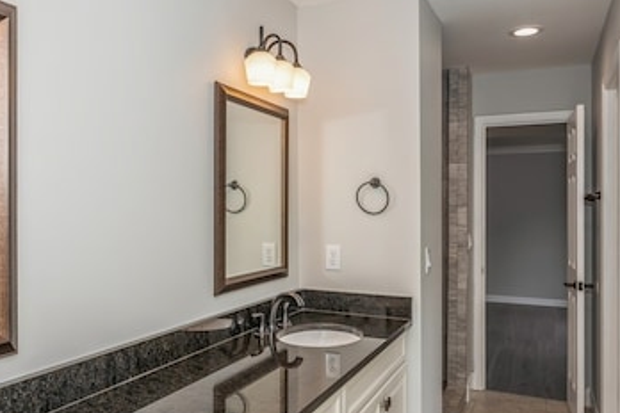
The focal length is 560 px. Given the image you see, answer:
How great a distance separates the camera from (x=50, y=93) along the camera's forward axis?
4.54 ft

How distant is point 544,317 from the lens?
735cm

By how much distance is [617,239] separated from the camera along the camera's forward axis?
3.06 metres

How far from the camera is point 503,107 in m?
4.38

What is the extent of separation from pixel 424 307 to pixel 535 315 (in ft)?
17.6

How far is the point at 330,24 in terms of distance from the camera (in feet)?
9.17

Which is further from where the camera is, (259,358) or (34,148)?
(259,358)

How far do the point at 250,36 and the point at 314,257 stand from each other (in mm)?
1107

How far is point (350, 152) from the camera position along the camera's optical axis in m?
2.75

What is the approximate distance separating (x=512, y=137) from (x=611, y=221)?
15.2 feet

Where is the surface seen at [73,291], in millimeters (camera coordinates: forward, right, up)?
(1455, -637, -228)

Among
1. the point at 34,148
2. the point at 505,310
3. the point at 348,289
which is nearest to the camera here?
the point at 34,148

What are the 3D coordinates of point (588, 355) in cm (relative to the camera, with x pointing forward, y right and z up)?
(398, 188, -102)

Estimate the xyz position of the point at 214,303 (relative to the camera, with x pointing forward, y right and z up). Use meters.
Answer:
(2.10, -0.37, -0.37)

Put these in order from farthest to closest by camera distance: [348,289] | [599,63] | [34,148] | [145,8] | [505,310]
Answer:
[505,310] > [599,63] > [348,289] > [145,8] > [34,148]

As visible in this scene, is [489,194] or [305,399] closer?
[305,399]

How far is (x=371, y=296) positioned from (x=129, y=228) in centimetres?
136

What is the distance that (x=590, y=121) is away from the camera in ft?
13.1

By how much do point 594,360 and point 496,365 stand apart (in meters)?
1.32

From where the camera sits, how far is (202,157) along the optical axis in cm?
203

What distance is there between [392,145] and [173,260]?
1.26m

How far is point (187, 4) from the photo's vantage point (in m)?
1.95

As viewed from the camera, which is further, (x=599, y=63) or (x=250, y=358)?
(x=599, y=63)
